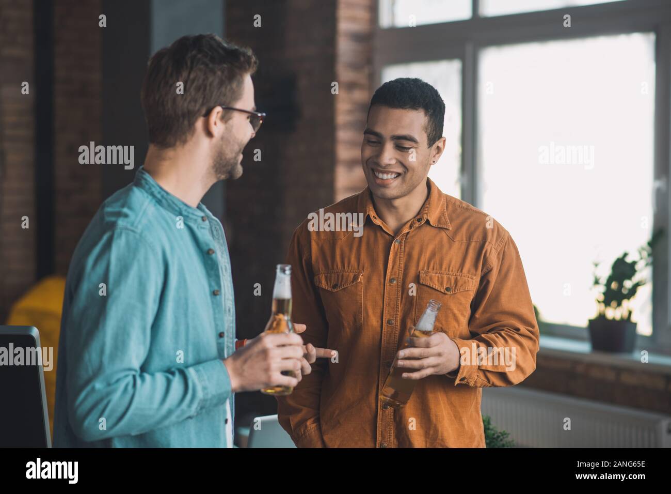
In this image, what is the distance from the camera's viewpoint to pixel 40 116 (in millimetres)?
5254

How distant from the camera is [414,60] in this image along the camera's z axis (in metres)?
4.38

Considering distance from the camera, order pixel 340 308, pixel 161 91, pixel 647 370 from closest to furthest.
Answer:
pixel 161 91
pixel 340 308
pixel 647 370

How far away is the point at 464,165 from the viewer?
4.21 m

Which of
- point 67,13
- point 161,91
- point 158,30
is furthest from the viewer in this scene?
point 67,13

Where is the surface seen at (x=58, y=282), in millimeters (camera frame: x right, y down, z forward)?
(-1714, 222, 4715)

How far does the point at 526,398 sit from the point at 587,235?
849 millimetres

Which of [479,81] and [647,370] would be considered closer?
[647,370]

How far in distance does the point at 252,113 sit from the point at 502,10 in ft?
9.76

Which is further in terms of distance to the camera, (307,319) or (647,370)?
(647,370)

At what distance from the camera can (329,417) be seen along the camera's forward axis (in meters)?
1.70

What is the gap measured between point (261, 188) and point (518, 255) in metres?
3.20

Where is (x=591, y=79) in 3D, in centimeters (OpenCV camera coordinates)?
(124, -81, 369)

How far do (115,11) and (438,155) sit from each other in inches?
119

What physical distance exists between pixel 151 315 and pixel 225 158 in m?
0.33

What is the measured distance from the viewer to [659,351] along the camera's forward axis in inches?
138

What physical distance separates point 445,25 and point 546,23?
62cm

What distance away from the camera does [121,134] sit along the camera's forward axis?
419 cm

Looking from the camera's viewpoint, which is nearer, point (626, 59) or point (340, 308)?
point (340, 308)

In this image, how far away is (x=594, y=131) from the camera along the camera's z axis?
369 cm

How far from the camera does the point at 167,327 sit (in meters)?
1.23

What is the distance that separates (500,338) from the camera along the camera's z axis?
1.61 metres

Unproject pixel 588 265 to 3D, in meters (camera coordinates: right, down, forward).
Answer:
(1.24, 0.09, 3.75)
